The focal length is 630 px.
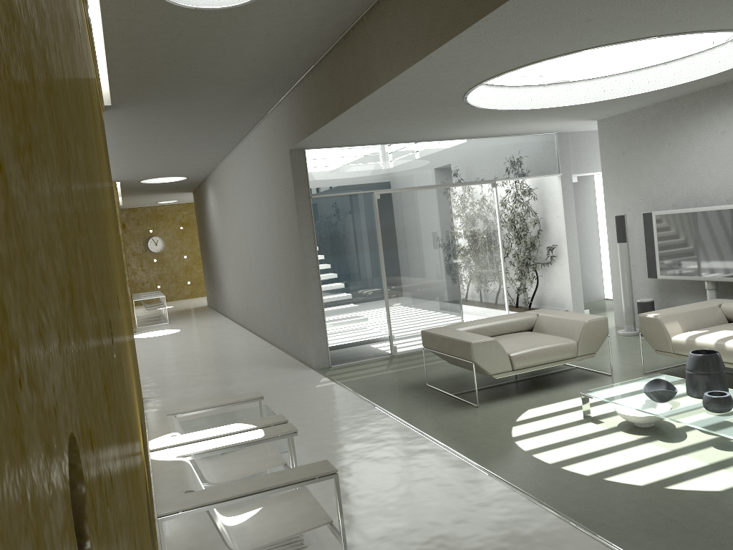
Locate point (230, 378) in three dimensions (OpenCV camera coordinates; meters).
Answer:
(-1.69, 1.29, 7.89)

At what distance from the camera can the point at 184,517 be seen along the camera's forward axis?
12.8 ft

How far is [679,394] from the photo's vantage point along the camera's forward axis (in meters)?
4.57

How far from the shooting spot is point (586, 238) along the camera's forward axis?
31.0 ft

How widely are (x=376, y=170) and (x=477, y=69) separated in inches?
137

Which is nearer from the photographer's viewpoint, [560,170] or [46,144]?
[46,144]

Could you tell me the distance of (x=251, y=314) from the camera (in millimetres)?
11663

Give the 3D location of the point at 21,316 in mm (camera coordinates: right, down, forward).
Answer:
(-179, 22, 330)

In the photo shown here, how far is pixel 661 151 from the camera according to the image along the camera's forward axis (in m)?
7.32

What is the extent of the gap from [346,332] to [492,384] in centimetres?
238

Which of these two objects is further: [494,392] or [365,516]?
[494,392]

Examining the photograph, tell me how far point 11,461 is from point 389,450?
15.1 feet

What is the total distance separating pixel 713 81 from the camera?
6.28m

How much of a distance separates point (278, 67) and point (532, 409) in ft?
13.0

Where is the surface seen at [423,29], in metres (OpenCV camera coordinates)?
(0.37, -1.59, 4.11)

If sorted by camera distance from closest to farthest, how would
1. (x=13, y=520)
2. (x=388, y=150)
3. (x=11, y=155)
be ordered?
(x=13, y=520) < (x=11, y=155) < (x=388, y=150)

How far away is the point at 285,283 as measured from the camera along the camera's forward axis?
28.8ft

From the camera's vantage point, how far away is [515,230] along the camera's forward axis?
10.0 m

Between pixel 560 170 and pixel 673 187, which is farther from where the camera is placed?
pixel 560 170

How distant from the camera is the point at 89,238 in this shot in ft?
3.47

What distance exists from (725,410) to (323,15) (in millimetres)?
3963

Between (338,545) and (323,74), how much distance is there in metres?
4.35

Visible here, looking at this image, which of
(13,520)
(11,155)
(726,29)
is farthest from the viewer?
(726,29)
